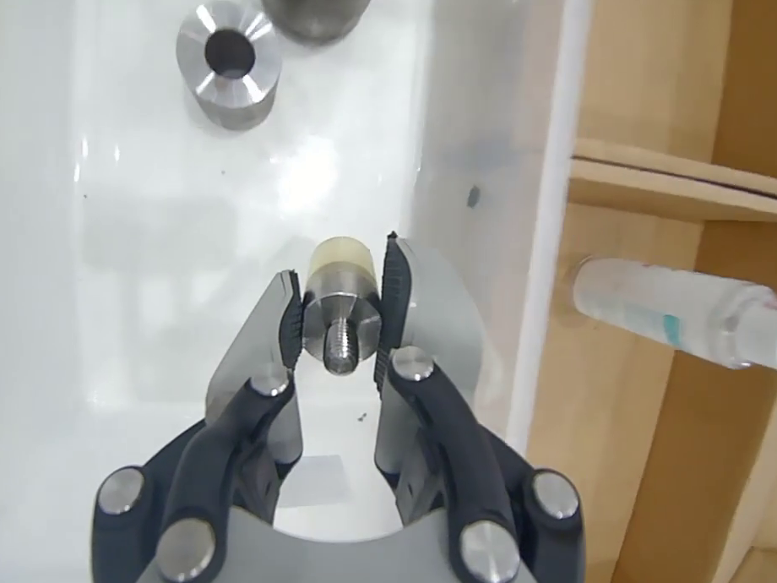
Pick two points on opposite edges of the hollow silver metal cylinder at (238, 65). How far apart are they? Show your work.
Real size ≈ 3.7 cm
Opposite edges: (178, 65), (280, 65)
Size in the image = 280 - 178 = 102 px
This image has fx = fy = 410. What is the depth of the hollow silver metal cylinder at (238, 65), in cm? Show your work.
Depth = focal length × real size / size in the image = 410 × 3.7 / 102 = 14.9 cm
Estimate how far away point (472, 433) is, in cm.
7.6
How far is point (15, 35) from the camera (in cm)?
16.4
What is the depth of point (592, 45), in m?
0.230
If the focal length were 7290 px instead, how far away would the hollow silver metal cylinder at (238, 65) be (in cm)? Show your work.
Depth = focal length × real size / size in the image = 7290 × 3.7 / 102 = 264.4 cm
